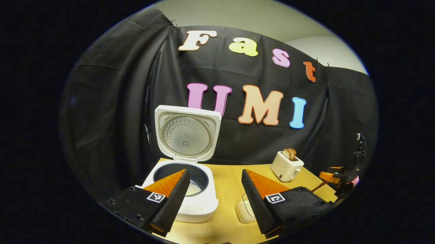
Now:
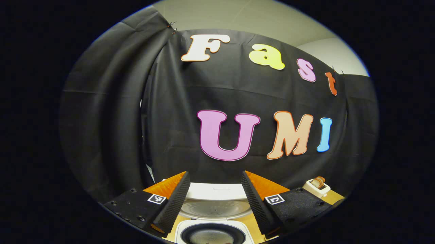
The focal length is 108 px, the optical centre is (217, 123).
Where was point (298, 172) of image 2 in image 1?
[272, 143]
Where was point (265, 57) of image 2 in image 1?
[242, 47]
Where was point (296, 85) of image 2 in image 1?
[268, 68]
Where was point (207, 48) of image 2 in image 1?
[198, 41]
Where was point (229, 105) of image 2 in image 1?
[210, 80]
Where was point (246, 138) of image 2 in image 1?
[221, 103]
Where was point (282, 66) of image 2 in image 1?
[256, 53]
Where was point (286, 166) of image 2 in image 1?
[259, 134]
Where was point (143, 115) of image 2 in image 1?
[148, 86]
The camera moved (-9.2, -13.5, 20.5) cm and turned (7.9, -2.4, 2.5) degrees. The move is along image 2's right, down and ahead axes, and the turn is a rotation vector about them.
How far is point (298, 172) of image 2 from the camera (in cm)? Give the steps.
Match in image 1: (272, 143)
Lens distortion: too large to triangulate
Depth by eye ~ 51.5 cm
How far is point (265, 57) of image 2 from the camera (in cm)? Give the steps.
Match in image 1: (242, 47)
Lens distortion: too large to triangulate
Depth by eye ~ 49.3 cm
